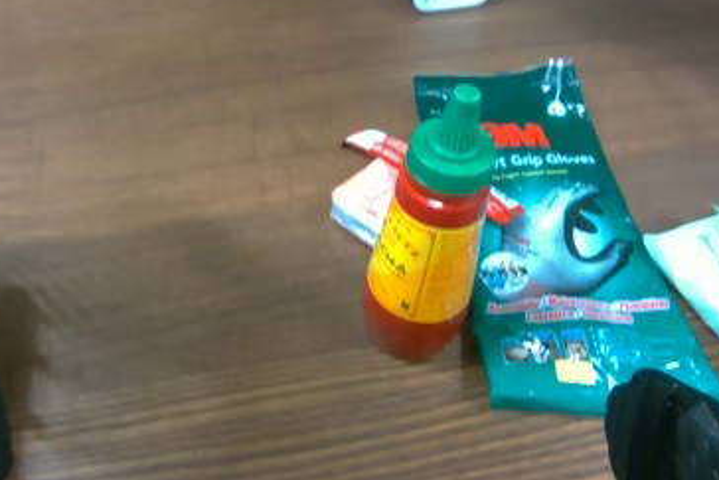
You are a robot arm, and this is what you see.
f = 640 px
Jaw opening for the sauce bottle? Reply in plain English.
Somewhere near 2 inches.
The green lid less wide than 2.2 inches?
yes
Tell me the distance between the camera and the sauce bottle. Reply in plain English.
13 inches.
